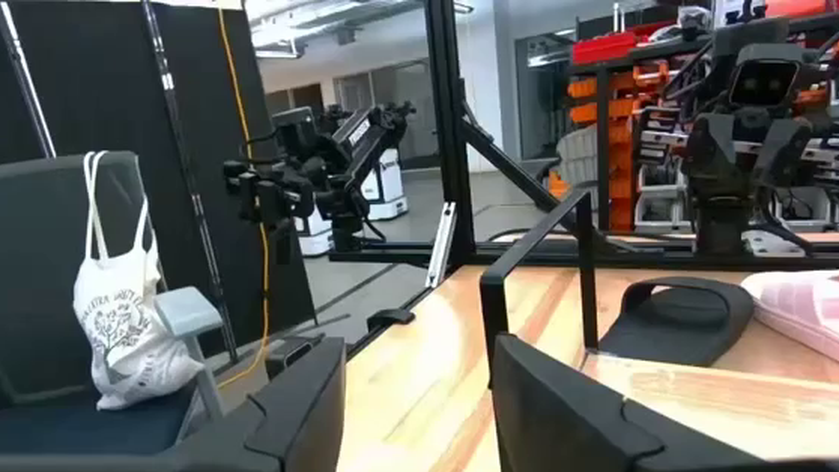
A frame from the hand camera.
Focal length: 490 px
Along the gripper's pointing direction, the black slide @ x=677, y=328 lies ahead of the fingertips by 12.3 inches.
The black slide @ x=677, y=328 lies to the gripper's right.
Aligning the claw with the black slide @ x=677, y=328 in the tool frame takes 11.0 inches right and 6.0 inches down.
